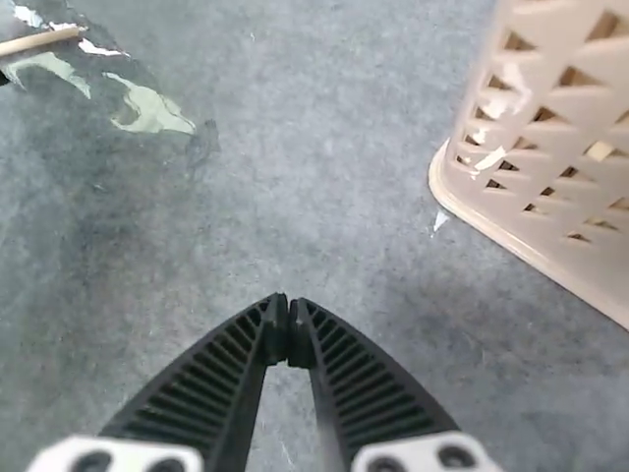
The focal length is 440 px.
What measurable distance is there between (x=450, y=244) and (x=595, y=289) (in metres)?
0.057

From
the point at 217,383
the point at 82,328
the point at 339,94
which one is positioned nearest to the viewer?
the point at 217,383

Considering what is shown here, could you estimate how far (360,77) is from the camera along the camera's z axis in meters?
0.221

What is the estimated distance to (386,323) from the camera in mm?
185

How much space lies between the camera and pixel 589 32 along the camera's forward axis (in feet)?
0.291

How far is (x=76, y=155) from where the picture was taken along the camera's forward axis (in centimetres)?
22.2

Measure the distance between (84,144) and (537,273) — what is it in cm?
22.1

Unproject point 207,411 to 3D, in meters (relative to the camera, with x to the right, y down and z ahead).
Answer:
(-0.023, 0.034, 0.086)

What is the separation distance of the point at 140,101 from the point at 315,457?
188mm

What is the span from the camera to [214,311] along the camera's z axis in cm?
19.3

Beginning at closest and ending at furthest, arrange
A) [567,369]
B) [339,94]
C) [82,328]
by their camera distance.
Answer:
[567,369] → [82,328] → [339,94]

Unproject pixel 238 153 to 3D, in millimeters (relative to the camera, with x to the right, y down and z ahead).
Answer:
(-42, -40, 214)

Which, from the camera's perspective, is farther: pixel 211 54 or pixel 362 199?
pixel 211 54

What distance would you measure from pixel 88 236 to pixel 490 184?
7.00 inches

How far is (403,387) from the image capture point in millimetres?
93

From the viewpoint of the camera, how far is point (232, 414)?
0.087 m

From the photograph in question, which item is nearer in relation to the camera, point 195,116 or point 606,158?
point 606,158

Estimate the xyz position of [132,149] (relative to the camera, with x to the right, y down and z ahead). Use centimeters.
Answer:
(-9.5, -4.3, 22.0)

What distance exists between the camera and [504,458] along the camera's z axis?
0.549ft

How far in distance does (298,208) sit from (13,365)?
142 millimetres

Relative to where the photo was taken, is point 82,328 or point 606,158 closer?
point 606,158

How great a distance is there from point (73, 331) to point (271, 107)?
13.7cm

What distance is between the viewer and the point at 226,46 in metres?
0.233
